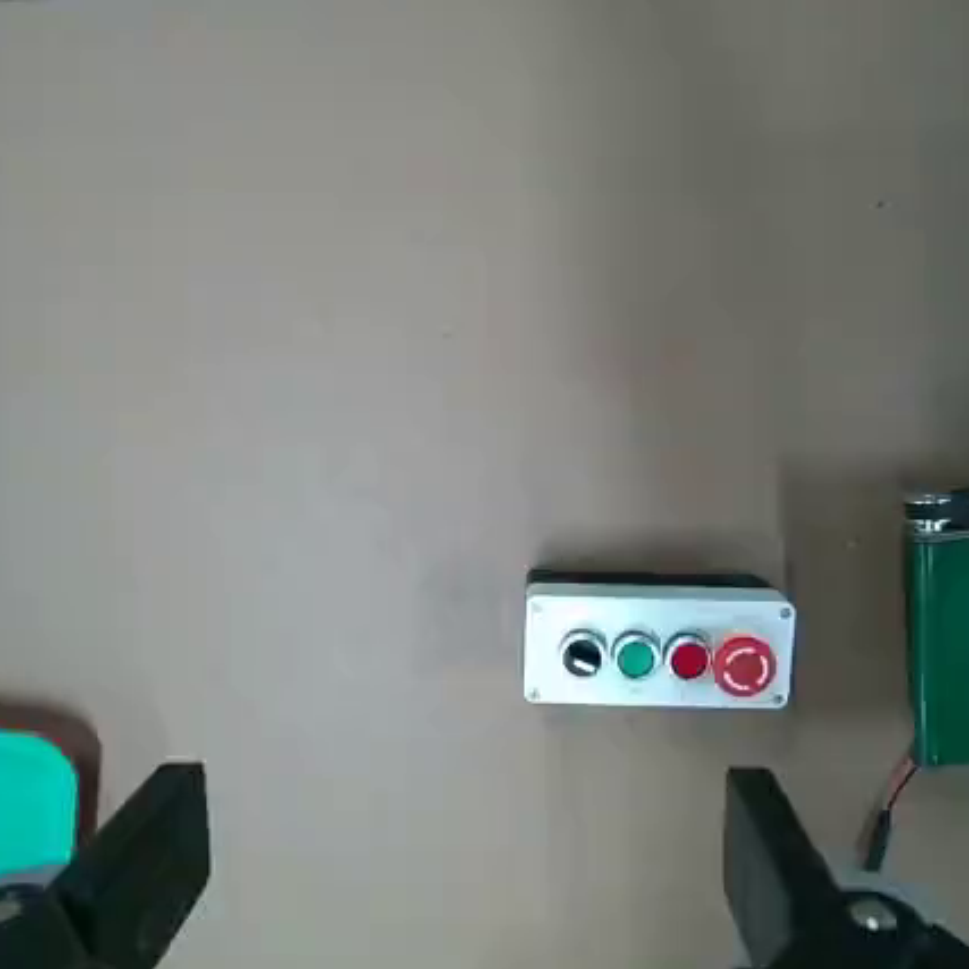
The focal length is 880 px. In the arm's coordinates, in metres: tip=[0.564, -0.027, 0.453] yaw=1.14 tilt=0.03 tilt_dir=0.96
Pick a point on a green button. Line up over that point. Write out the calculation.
Green button: pixel (638, 654)
Where the gripper would land: (499, 482)
Error right in the picture ≈ 0.087 m
Error up in the picture ≈ -0.100 m
Picture right, in the arm's axes = (cos(yaw), sin(yaw)) = (cos(1.14), sin(1.14)) = (0.418, 0.909)
Picture up, in the arm's axes = (-sin(yaw), cos(yaw)) = (-0.909, 0.418)
Move = error right × picture right + error up × picture up = 0.087 × (0.418, 0.909) + (-0.100) × (-0.909, 0.418) = (0.127, 0.037) m
Target = tip + move = (0.564, -0.027) + (0.127, 0.037) = (0.691, 0.010) m
Length of the move = √(0.127² + 0.037²) = 0.132 m
Lined up to begin with (within 0.02 m)? 0.132 ≥ 0.02, so no
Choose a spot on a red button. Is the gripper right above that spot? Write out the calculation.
Red button: pixel (745, 659)
Where the gripper would land: (499, 482)
Error right in the picture ≈ 0.151 m
Error up in the picture ≈ -0.100 m
Picture right, in the arm's axes = (cos(yaw), sin(yaw)) = (cos(1.14), sin(1.14)) = (0.418, 0.909)
Picture up, in the arm's axes = (-sin(yaw), cos(yaw)) = (-0.909, 0.418)
Move = error right × picture right + error up × picture up = 0.151 × (0.418, 0.909) + (-0.100) × (-0.909, 0.418) = (0.154, 0.095) m
Target = tip + move = (0.564, -0.027) + (0.154, 0.095) = (0.718, 0.068) m
Length of the move = √(0.154² + 0.095²) = 0.181 m
Lined up (within 0.02 m)? 0.181 ≥ 0.02, so no
